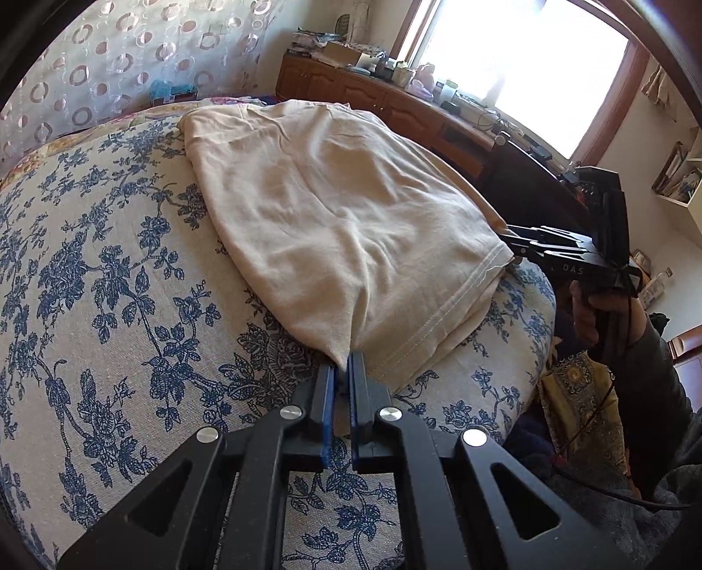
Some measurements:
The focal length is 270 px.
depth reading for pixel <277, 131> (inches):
8.5
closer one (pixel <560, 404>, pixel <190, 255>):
pixel <190, 255>
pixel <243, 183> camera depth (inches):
6.8
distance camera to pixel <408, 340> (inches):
5.2
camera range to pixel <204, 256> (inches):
5.6
